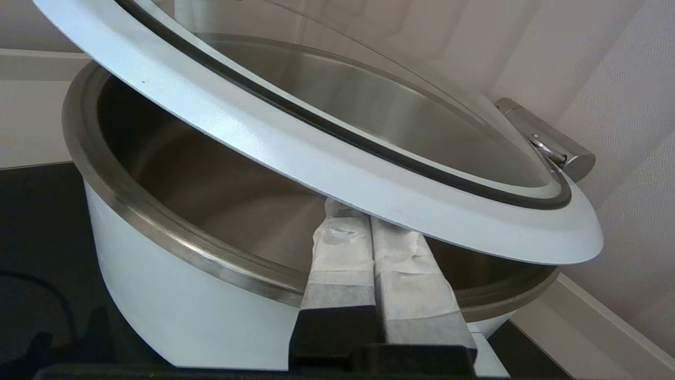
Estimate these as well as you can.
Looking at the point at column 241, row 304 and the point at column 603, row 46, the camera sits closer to the point at column 241, row 304.
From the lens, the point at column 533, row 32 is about 32.1 centimetres away.
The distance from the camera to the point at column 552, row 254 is 12.3 centimetres.
